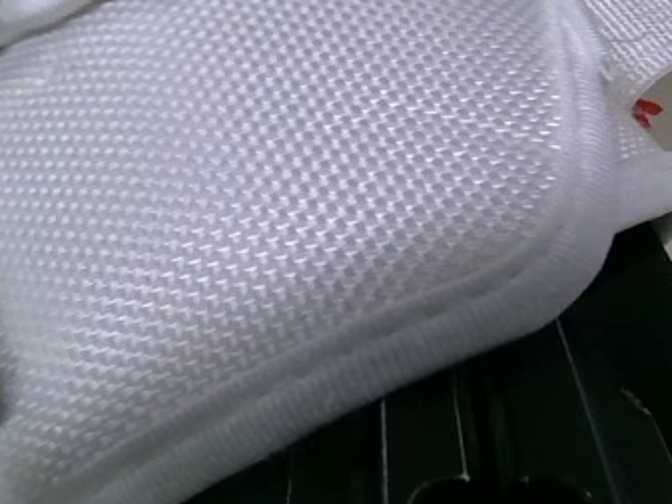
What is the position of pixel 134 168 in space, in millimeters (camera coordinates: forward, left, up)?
(73, 19, 8)

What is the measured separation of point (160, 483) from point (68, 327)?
1.6cm

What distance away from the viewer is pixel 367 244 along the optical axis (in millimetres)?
63

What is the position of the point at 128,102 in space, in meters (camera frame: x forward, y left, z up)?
(0.076, 0.020, 0.015)

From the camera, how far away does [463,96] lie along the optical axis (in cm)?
6.9

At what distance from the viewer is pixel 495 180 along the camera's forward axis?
0.211 feet

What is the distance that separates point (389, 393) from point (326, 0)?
3.8 cm

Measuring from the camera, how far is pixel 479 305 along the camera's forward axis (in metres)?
0.06

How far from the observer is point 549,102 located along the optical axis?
0.07m

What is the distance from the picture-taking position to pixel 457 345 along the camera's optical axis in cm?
6.5

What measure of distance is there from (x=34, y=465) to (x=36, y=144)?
0.103ft

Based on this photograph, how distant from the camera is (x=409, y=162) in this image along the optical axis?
6.6cm

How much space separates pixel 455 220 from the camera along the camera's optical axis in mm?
63

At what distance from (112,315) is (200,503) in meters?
0.02

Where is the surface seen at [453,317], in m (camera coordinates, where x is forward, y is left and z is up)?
(0.063, -0.010, -0.005)

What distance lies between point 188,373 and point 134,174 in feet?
0.07

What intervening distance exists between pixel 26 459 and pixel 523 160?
51 mm

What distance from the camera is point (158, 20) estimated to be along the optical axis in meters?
0.08
